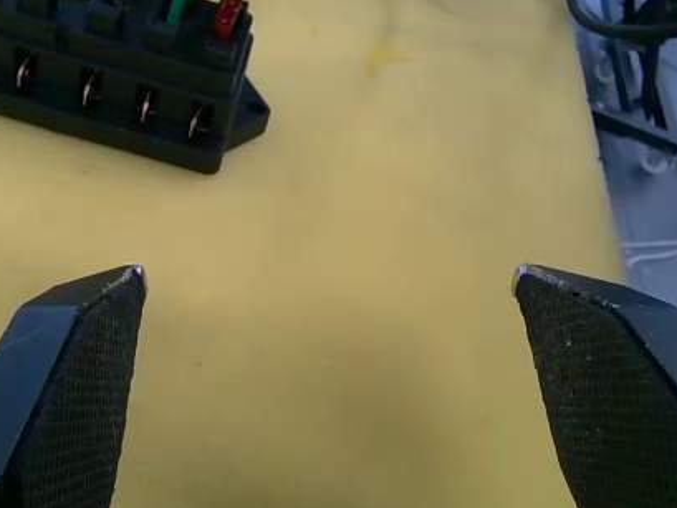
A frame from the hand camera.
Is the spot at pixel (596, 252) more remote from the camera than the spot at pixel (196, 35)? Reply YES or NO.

YES.

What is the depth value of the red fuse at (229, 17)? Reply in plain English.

It's 16.5 cm away.

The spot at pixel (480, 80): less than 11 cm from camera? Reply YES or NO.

NO.

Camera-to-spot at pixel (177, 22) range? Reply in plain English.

That's 16.4 cm.

